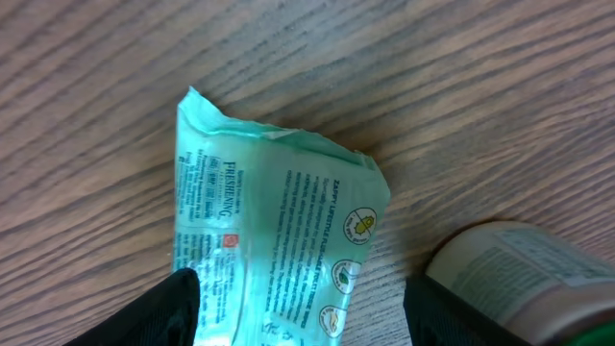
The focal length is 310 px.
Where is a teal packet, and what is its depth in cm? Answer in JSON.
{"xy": [282, 196], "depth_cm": 10.0}
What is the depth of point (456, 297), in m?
0.07
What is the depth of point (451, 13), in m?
0.12
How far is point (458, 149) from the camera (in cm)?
12.6
